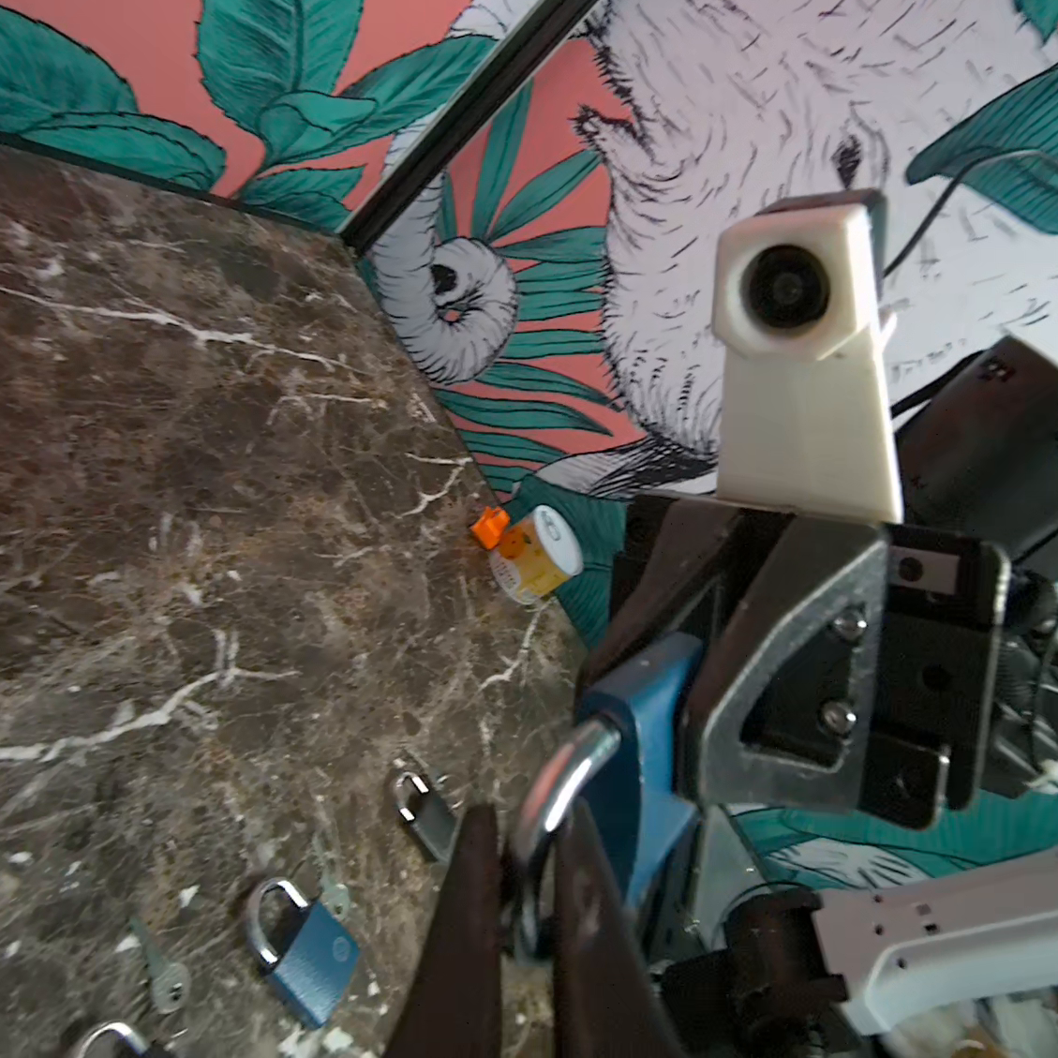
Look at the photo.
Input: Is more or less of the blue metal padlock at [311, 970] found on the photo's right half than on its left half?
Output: less
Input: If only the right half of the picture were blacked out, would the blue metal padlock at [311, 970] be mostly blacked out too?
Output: no
